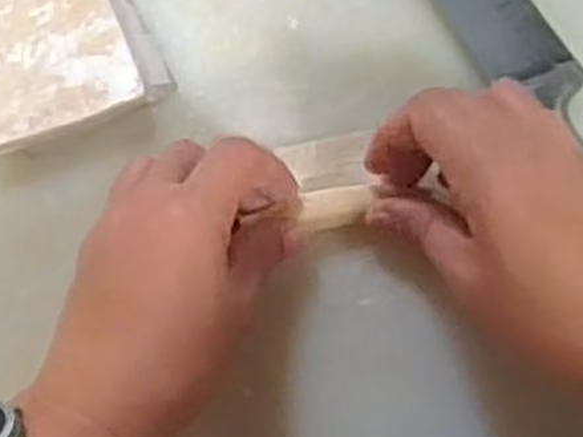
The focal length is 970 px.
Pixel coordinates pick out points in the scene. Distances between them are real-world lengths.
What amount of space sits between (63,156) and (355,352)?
0.152 meters

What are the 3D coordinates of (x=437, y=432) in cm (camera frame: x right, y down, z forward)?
(5.6, 8.4, 40.7)

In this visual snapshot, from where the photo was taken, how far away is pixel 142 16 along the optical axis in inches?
17.66

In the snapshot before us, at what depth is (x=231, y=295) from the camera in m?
0.353

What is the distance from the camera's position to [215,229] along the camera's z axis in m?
0.349

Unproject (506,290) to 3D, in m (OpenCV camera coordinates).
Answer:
(0.073, 0.024, 0.351)

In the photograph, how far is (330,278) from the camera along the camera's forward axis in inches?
16.45

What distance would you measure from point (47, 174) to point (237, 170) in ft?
0.336

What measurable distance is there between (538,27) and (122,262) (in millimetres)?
228

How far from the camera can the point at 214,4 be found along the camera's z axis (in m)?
0.453

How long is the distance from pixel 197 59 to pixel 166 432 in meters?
0.184

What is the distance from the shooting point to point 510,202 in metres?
0.350

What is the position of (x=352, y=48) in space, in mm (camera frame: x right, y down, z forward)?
(27, -79, 446)

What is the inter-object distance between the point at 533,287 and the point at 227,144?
0.395ft

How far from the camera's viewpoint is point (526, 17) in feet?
1.482

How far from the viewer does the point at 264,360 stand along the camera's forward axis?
1.347 ft

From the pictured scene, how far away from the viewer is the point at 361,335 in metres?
0.415

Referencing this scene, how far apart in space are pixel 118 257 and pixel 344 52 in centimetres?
16.1
